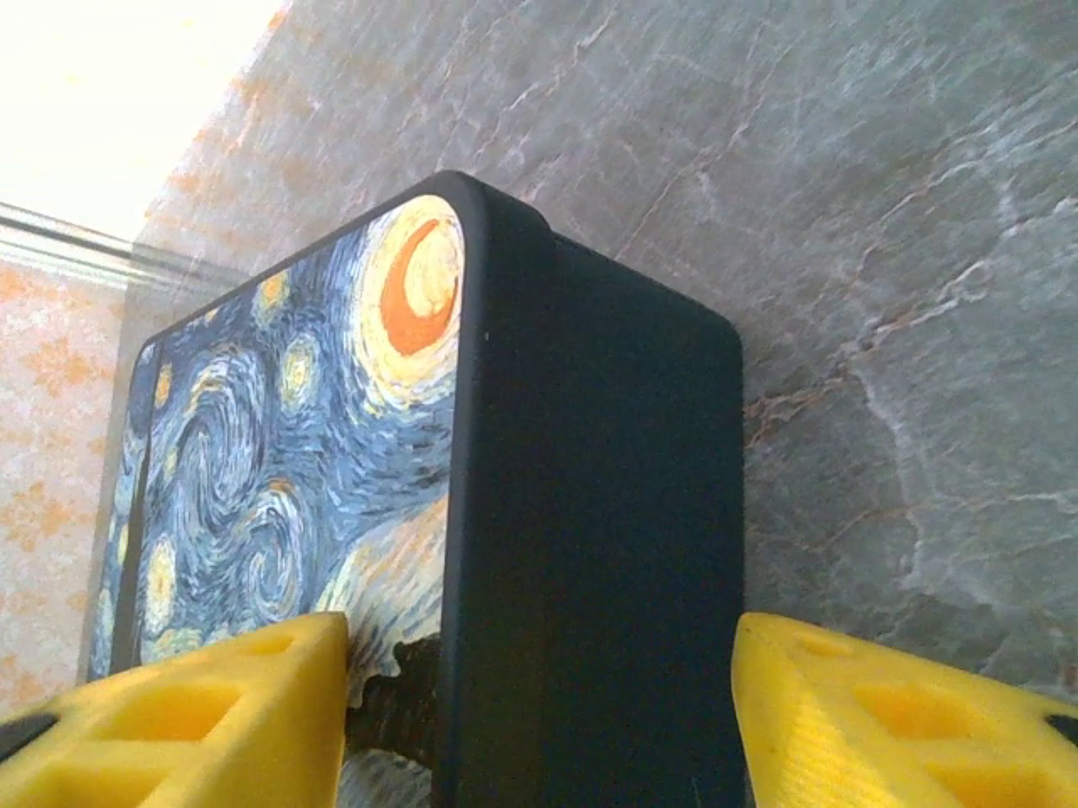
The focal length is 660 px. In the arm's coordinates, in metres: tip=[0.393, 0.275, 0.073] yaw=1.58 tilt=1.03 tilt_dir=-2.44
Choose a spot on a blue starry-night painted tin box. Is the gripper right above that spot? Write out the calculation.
Blue starry-night painted tin box: pixel (450, 430)
Where the gripper would land: (548, 646)
Offset right in the picture ≈ 0.004 m
Offset up in the picture ≈ 0.027 m
Picture right, in the arm's axes = (cos(yaw), sin(yaw)) = (cos(1.58), sin(1.58)) = (-0.009, 1.000)
Picture up, in the arm's axes = (-sin(yaw), cos(yaw)) = (-1.000, -0.009)
Move = offset right × picture right + offset up × picture up = 0.004 × (-0.009, 1.000) + 0.027 × (-1.000, -0.009) = (-0.027, 0.004) m
New position = tip + move = (0.393, 0.275) + (-0.027, 0.004) = (0.366, 0.279) m
Distance to move = √((-0.027)² + 0.004²) = 0.027 m
Lined up (within 0.02 m)? 0.027 ≥ 0.02, so no
